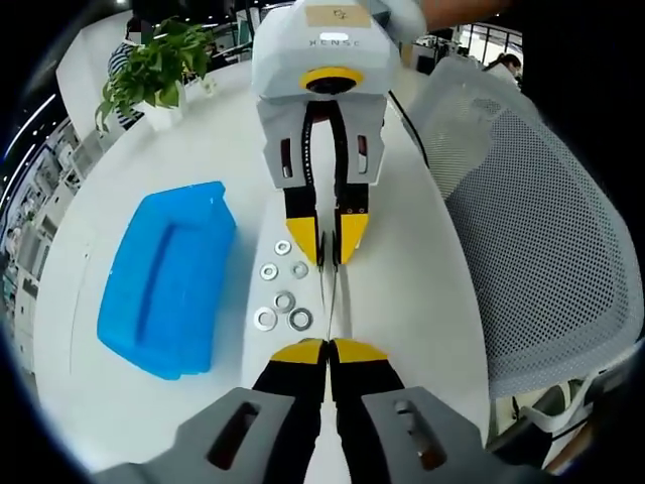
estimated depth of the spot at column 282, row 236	201 mm
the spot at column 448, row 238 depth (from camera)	191 mm
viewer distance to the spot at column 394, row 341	145 mm
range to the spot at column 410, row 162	256 mm
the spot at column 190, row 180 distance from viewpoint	262 mm
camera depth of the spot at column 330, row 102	119 mm
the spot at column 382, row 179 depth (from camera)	238 mm
